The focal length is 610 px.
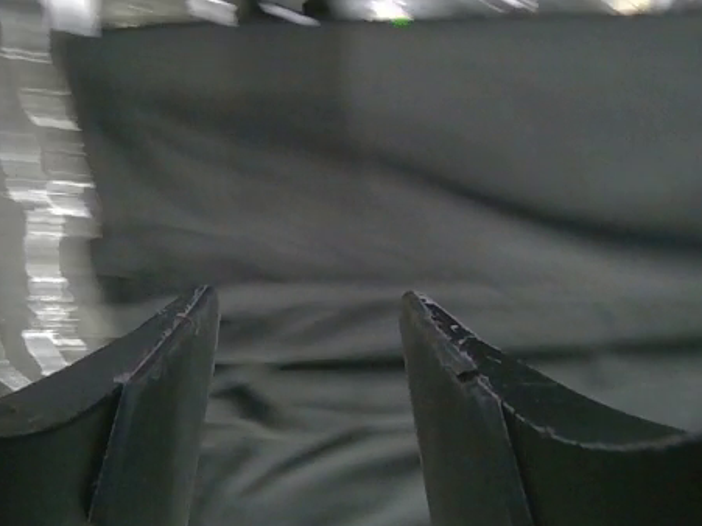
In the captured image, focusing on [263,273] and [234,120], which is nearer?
[234,120]

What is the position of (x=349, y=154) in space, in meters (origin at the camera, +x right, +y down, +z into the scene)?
(-0.001, -0.037, 0.208)

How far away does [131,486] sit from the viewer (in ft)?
0.271

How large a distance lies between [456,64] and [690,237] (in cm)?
11.7

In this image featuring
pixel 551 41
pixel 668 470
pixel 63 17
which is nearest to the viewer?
pixel 668 470

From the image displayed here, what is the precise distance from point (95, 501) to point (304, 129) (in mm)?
151

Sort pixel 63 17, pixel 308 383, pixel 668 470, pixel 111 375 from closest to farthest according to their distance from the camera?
pixel 668 470
pixel 111 375
pixel 63 17
pixel 308 383

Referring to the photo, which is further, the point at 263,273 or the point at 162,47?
the point at 263,273

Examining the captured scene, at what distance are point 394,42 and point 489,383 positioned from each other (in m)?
0.134

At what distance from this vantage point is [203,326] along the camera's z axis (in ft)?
0.428

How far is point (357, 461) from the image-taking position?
27.8 centimetres

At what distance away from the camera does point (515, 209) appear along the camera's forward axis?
225 millimetres

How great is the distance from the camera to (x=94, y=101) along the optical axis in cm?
18.9

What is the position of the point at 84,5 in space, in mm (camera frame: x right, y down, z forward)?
(-81, -78, 175)

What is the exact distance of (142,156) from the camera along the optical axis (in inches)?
7.87

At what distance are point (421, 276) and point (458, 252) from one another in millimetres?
17

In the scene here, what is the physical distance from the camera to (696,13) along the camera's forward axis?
198mm

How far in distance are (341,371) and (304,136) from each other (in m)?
0.101

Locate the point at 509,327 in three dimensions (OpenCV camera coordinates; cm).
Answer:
(6.4, 2.6, 25.2)

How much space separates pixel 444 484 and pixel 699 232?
18.2 cm

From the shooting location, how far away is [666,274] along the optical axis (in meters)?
0.245

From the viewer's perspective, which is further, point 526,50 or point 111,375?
point 526,50

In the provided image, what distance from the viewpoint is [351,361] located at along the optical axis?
0.822 feet
